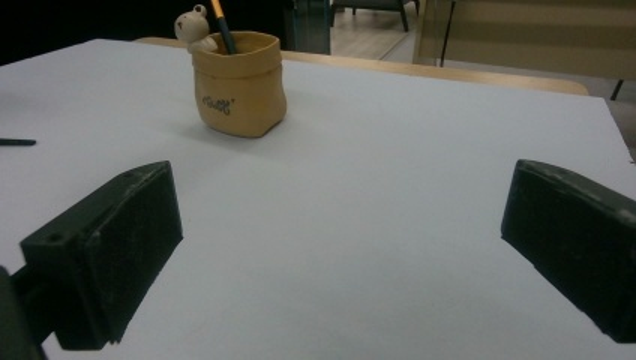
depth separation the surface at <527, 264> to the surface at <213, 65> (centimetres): 8.9
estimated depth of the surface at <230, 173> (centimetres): 26.1
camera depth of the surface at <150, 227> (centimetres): 7.4
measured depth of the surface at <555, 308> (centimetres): 15.6
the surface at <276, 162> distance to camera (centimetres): 26.9
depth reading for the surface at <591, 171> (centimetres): 23.7
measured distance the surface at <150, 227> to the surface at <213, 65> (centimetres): 22.2
